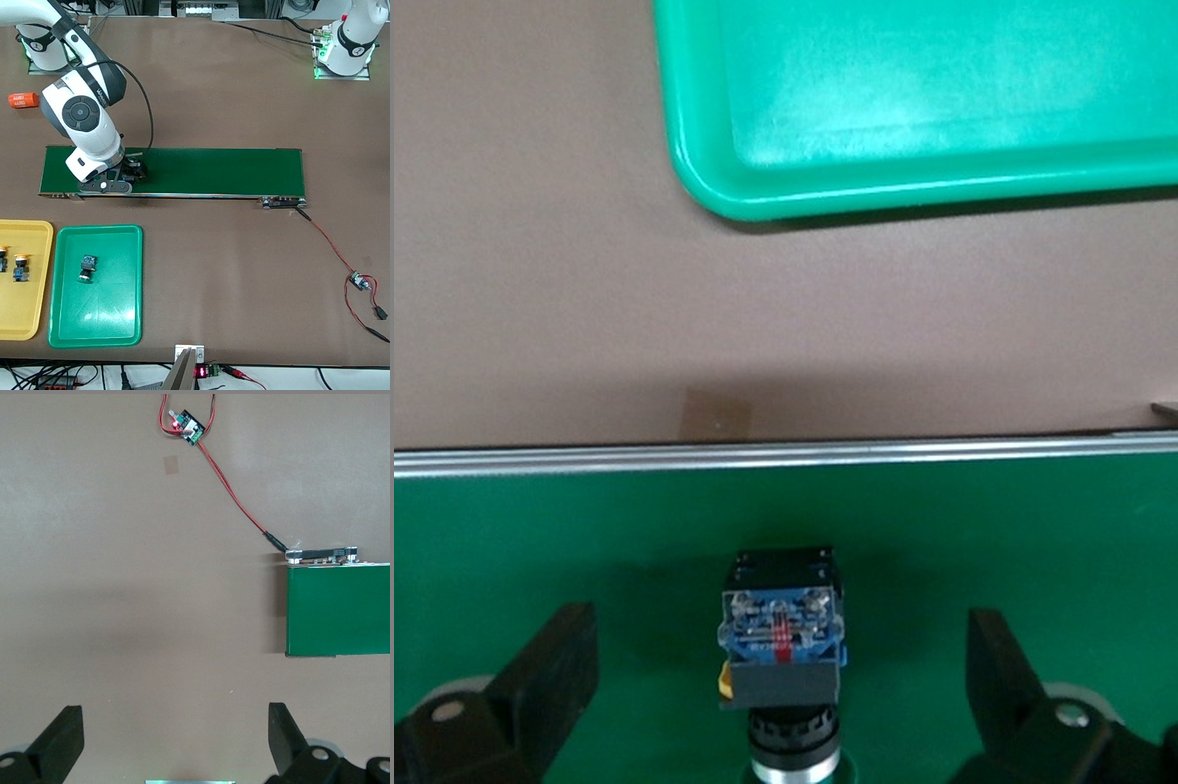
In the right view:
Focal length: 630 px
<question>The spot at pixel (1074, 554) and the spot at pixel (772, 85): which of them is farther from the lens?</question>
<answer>The spot at pixel (772, 85) is farther.</answer>
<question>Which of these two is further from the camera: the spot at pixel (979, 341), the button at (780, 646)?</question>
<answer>The spot at pixel (979, 341) lies farther out.</answer>
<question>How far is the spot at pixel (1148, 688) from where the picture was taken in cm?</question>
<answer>Maybe 20.5 cm.</answer>
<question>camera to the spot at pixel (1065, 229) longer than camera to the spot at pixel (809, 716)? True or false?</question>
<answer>True.</answer>
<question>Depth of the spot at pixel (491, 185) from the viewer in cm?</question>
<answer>I'd say 26.7 cm.</answer>
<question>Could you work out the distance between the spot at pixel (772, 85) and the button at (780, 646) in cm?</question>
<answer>Around 20.7 cm, point to point.</answer>
